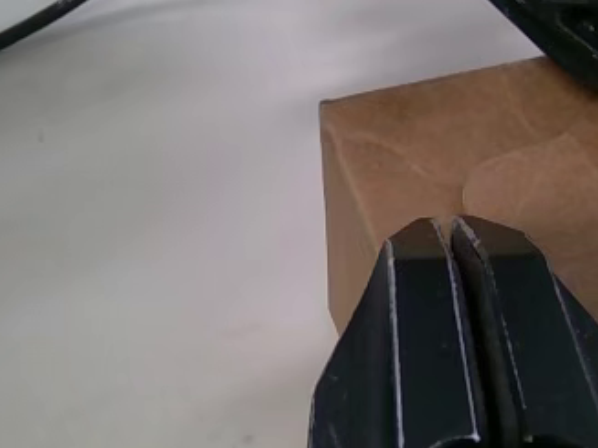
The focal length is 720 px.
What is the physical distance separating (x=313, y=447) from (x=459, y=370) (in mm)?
14

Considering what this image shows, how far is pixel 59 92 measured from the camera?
0.233 m

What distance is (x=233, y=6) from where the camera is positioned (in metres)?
0.243

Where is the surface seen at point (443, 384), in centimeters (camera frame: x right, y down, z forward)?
(1.3, 1.4, 6.1)

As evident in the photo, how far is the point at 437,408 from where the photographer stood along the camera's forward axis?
59mm

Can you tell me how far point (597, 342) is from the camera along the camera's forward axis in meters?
0.066

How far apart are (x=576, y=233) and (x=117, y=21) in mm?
191

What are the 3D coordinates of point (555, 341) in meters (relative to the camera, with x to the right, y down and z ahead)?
(0.024, 0.011, 0.065)

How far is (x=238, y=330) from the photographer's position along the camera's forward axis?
17.5 cm

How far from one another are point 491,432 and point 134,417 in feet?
0.389

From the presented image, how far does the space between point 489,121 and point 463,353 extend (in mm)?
63

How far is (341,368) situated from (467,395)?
0.042ft

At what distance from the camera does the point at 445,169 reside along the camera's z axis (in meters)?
0.113

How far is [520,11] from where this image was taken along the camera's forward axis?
11.6 centimetres

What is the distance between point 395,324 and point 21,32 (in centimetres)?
21.4

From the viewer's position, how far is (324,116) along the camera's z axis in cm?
12.5

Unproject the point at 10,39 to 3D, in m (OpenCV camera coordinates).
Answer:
(-0.092, -0.060, 0.242)

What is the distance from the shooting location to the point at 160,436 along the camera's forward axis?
0.530 feet
